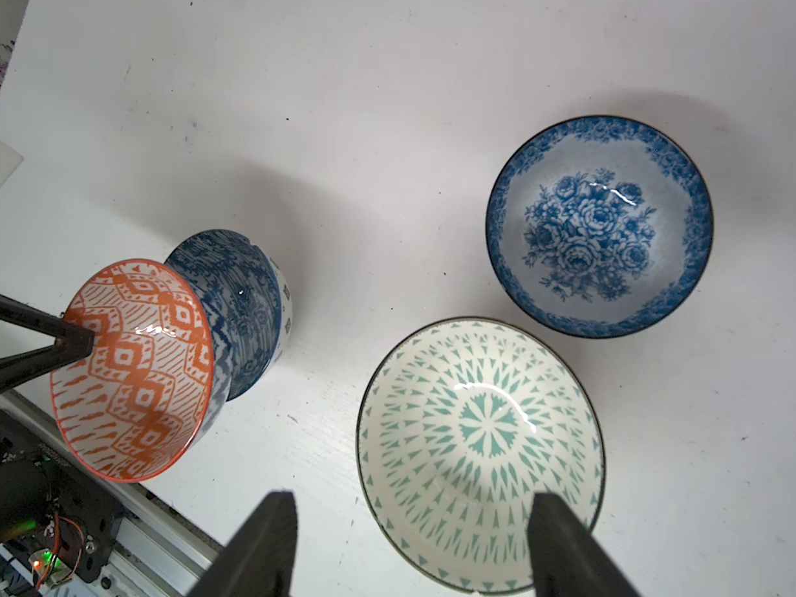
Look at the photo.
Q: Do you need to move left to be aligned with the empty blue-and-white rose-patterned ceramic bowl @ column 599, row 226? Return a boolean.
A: false
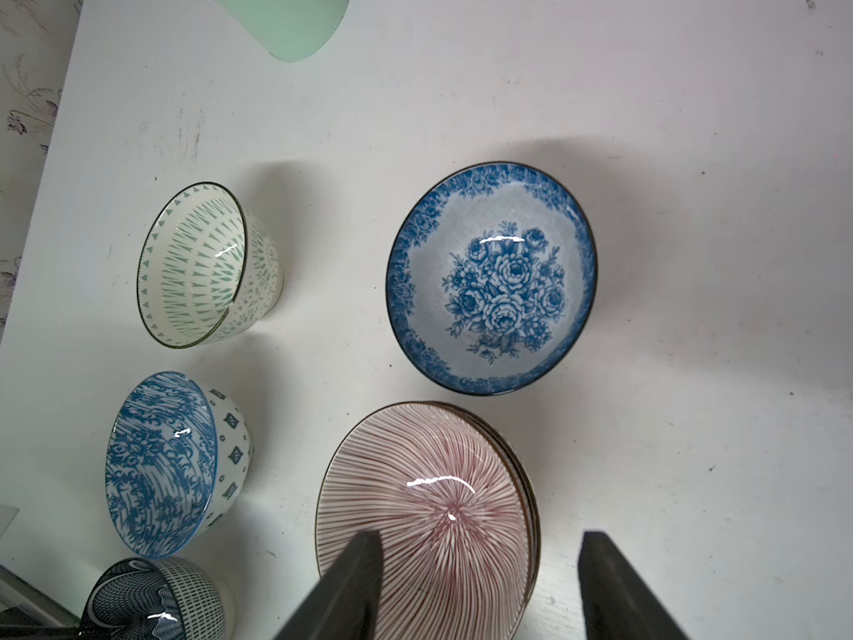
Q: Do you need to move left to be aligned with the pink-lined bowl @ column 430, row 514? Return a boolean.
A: true
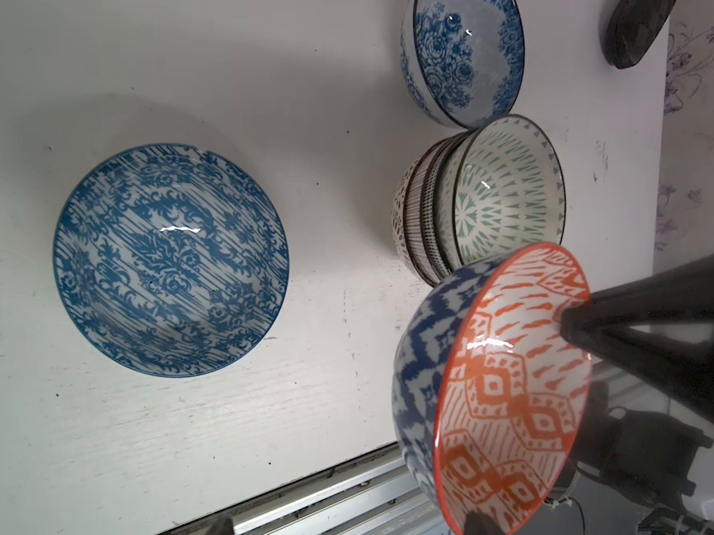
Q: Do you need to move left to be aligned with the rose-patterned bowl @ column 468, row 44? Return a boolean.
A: false
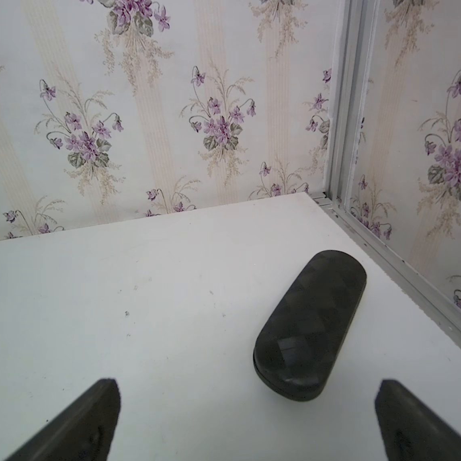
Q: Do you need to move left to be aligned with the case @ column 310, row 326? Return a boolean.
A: false
